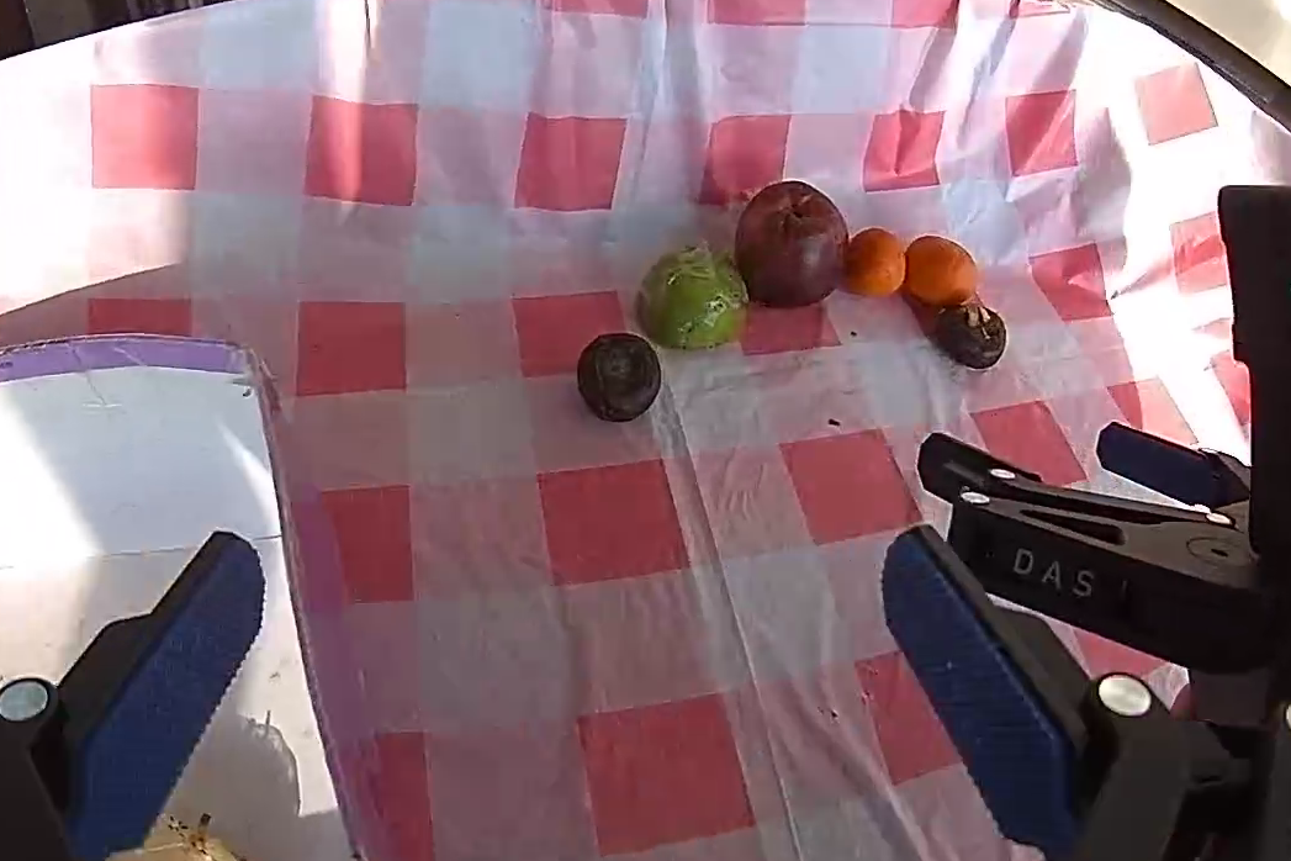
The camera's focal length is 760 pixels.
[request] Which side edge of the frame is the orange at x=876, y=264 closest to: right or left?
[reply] Right
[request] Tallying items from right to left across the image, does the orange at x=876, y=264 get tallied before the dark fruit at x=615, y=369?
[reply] Yes
